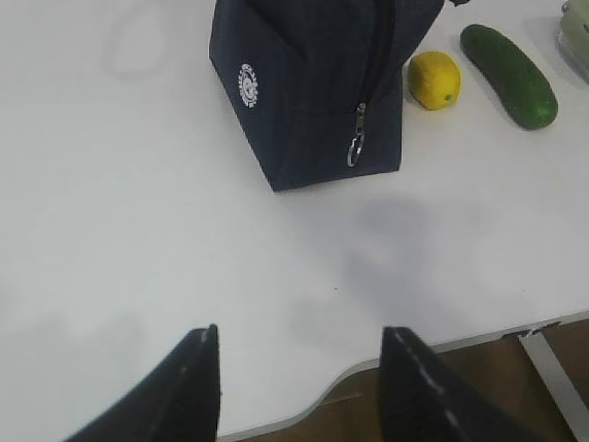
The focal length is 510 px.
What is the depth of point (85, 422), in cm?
28.7
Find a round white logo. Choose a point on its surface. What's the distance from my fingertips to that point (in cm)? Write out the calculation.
Where the fingertips would meet: pixel (300, 364), depth ≈ 12.0 cm
Round white logo: pixel (247, 85), depth ≈ 40.1 cm
Forward = object depth − fingertip depth = 40.1 − 12.0 = 28.1 cm
Right of the fingertips ≈ -3.6 cm
Down from the fingertips ≈ -14.7 cm
Total distance = √(forward² + right² + down²) = √(28.1² + (-3.6)² + (-14.7)²) = 31.9 cm
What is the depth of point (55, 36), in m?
0.521
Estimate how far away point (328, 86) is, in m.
0.331
